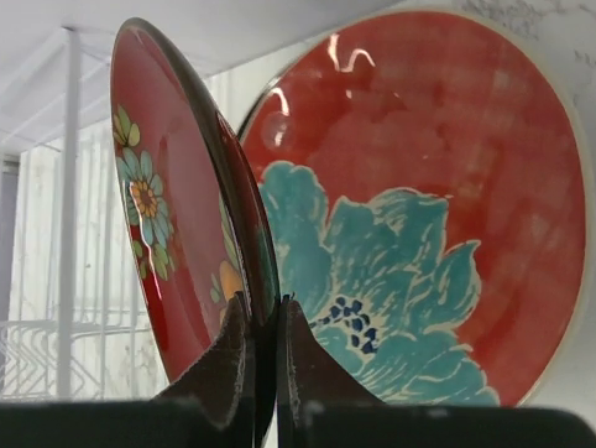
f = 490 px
Would you say pixel (x=210, y=442) sits under 0.06 m away from the camera?
Answer:
yes
Figure out whether pixel (x=313, y=311) or the small dark red plate at pixel (x=161, y=217) is nearer the camera.
Answer:
For the small dark red plate at pixel (x=161, y=217) versus pixel (x=313, y=311), closer to the camera is the small dark red plate at pixel (x=161, y=217).
Is pixel (x=445, y=314) nearer the camera than pixel (x=98, y=423), or is it the reverse?
Answer:
Of pixel (x=445, y=314) and pixel (x=98, y=423), the one in front from the camera's view is pixel (x=98, y=423).
Is the teal flower at pixel (x=408, y=241) more remote from the camera than pixel (x=458, y=373)?
Answer:
yes
In this picture, how far from the camera is pixel (x=170, y=290)?
Answer:
In this image, the depth of pixel (x=170, y=290) is roughly 0.22 m.
